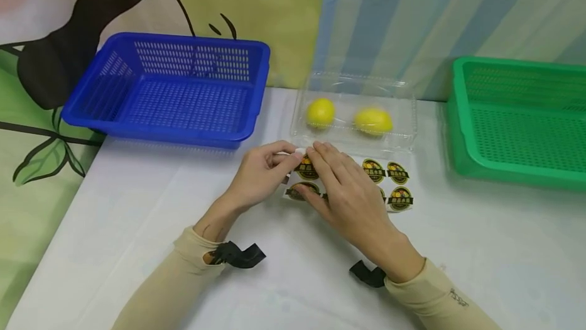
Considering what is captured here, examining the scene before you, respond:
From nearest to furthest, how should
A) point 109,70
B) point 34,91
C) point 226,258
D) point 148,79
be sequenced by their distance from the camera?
point 226,258
point 34,91
point 109,70
point 148,79

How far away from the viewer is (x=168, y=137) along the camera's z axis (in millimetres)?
581

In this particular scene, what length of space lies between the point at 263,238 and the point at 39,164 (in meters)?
0.40

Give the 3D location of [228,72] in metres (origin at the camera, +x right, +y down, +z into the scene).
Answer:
(-0.145, -0.231, 0.650)

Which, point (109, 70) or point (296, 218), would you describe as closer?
point (296, 218)

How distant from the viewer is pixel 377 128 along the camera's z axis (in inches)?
23.44

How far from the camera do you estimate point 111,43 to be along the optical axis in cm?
57.0

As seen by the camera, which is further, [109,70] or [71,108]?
[109,70]

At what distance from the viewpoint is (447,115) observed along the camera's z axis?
65.3 centimetres

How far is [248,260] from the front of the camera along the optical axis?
0.40 metres

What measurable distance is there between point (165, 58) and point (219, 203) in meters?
0.45

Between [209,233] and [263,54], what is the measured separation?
1.308 feet

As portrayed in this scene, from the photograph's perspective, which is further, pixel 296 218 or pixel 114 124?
pixel 114 124

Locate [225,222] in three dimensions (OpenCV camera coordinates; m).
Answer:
(-0.090, 0.085, 0.383)

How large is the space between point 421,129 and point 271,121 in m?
0.31

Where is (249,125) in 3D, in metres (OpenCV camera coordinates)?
(-0.072, -0.073, 0.486)

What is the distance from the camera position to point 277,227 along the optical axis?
50.8 cm

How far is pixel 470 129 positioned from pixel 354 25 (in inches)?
10.61

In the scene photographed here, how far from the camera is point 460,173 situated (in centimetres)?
58.7

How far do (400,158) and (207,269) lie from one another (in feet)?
1.39

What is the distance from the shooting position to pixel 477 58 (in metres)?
0.58

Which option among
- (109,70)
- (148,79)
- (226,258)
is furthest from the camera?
(148,79)

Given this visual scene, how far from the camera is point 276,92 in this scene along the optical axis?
0.65m
